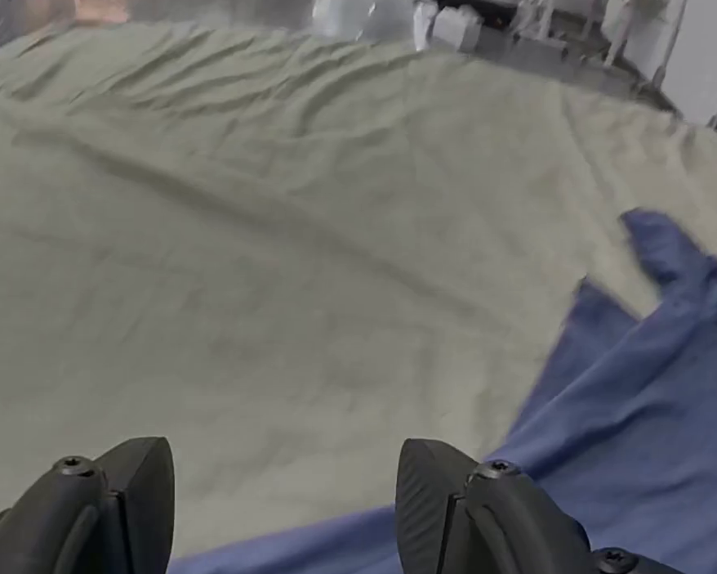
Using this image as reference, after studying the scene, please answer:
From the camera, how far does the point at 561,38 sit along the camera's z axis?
12.358 feet

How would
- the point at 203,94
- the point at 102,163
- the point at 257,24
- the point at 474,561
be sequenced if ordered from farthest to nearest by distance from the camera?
1. the point at 257,24
2. the point at 203,94
3. the point at 102,163
4. the point at 474,561

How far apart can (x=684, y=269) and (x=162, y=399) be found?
19.29 inches

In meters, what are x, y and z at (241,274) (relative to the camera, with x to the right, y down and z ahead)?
(-0.088, -0.009, 0.344)

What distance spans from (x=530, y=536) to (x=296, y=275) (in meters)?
0.296

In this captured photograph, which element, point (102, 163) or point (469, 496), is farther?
point (102, 163)

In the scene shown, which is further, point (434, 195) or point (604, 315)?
point (434, 195)

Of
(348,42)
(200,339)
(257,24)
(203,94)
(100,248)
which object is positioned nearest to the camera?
(200,339)

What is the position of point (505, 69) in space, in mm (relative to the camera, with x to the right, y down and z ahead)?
(320, -441, 875)

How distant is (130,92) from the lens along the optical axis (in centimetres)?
55.2

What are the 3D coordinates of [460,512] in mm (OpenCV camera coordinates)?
(22, 46, 89)

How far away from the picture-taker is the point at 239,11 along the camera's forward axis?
3039mm

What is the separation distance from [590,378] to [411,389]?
0.132 m

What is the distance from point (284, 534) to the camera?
21.7 centimetres

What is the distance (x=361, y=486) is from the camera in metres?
0.245

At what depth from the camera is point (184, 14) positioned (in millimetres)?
2921

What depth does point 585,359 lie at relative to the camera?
0.334 meters

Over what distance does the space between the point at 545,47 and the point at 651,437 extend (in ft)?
12.991

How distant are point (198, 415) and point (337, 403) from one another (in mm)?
84

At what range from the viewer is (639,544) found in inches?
9.04

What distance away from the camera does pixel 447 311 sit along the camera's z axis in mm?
350

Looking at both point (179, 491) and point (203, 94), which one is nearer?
point (179, 491)

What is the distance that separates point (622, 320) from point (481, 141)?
0.309 meters
